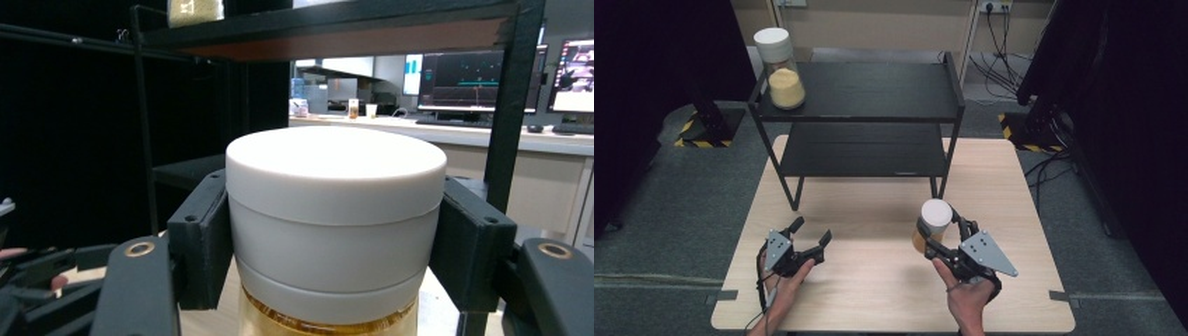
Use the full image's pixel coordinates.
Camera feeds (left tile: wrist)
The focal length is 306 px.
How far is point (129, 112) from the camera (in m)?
1.205
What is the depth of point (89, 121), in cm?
108.5
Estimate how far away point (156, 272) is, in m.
0.064
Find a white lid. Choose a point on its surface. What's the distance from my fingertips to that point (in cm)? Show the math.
Where the fingertips would meet: at (320, 185), depth ≈ 11.2 cm
White lid: at (335, 211), depth ≈ 6.4 cm
Forward = object depth − fingertip depth = 6.4 − 11.2 = -4.8 cm
Right of the fingertips ≈ -0.1 cm
Down from the fingertips ≈ 0.2 cm
Distance = √(forward² + right² + down²) = √((-4.8)² + (-0.1)² + 0.2²) = 4.8 cm
